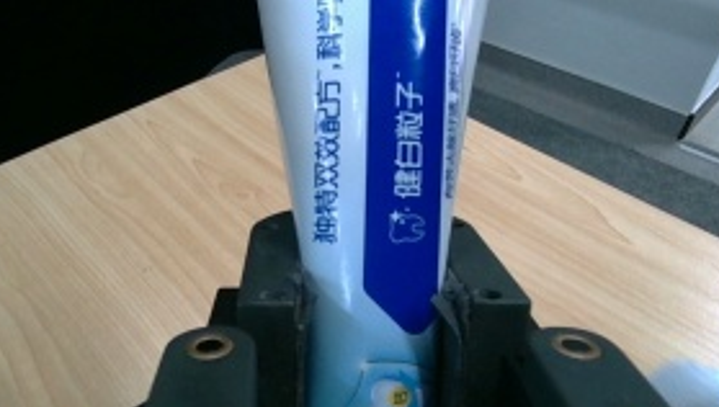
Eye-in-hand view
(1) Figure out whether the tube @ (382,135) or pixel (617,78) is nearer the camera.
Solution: the tube @ (382,135)
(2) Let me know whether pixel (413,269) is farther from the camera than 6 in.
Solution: nope
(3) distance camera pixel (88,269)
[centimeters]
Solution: 34.3 cm
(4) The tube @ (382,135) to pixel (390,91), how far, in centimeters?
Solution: 0.6 cm
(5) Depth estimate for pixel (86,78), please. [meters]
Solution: 0.695 m
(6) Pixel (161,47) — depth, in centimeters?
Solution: 75.7 cm
